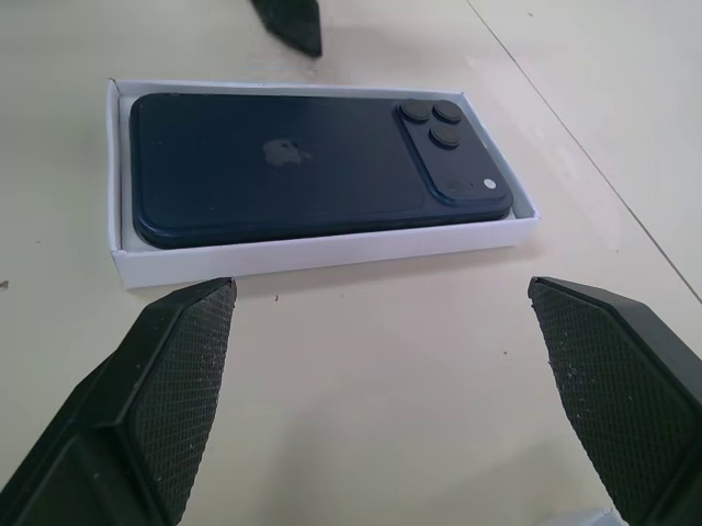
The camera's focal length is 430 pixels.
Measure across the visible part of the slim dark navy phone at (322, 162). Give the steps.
Actual span ≈ 16.7 cm
Edges: (131, 172), (488, 154)
Span in pixels = √((488 − 131)² + (172 − 154)²) = 357 px
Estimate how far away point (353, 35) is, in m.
0.29
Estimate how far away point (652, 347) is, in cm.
6.4
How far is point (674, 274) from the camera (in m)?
0.24
